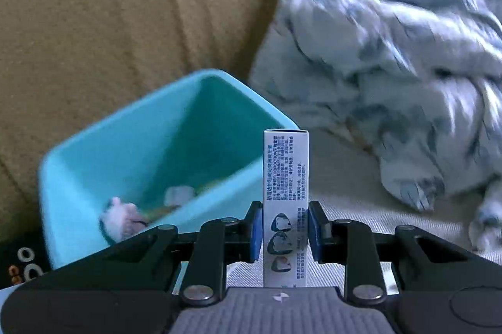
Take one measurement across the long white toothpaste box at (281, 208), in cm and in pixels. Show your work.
Actual size ≈ 2.0 cm
Edges: (262, 208), (308, 208)
Apparent size = 308 − 262 = 46 px
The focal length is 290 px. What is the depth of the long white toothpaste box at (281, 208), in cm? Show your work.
Depth = focal length × actual size / apparent size = 290 × 2.0 / 46 = 12.6 cm
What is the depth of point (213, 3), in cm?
41.9
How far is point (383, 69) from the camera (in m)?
0.350
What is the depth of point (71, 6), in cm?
26.6
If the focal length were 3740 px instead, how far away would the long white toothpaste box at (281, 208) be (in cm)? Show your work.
Depth = focal length × actual size / apparent size = 3740 × 2.0 / 46 = 162.6 cm
